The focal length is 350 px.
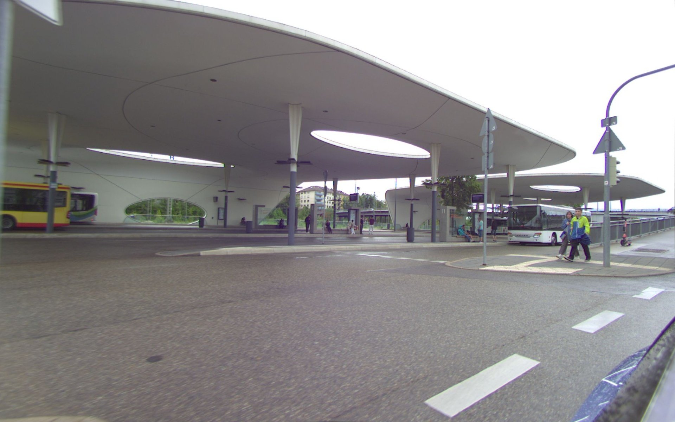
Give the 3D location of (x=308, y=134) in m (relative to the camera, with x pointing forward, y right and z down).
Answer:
(25.56, -1.79, -5.07)

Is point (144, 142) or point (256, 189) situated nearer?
point (144, 142)

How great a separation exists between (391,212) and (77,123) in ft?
175

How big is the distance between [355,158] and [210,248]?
66.5 ft

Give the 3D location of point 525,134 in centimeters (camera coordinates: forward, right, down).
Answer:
(2337, 1287, -468)

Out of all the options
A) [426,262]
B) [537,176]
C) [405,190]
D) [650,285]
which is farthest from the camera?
[405,190]

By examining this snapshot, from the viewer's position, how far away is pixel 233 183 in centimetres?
4748

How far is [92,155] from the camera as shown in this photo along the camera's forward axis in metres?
35.5

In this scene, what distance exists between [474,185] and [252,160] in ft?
85.1

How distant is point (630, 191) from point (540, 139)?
128 feet

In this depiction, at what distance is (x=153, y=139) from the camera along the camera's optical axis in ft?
84.7

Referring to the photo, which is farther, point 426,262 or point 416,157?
point 416,157

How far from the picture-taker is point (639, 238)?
58.6ft

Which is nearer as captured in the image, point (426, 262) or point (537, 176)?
point (426, 262)

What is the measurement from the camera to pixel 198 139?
25415mm

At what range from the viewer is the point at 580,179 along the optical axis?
138 ft

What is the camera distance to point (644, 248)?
13.2 meters

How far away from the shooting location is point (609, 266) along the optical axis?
31.8ft

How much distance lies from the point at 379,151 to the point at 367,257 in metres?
20.9

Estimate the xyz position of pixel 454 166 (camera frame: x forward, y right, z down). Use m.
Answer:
(33.95, 11.77, -3.79)

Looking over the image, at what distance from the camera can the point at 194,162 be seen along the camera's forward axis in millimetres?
41320

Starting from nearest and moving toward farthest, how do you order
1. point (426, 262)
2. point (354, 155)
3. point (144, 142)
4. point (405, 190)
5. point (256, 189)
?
point (426, 262)
point (144, 142)
point (354, 155)
point (256, 189)
point (405, 190)

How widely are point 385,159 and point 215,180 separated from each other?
24.0m
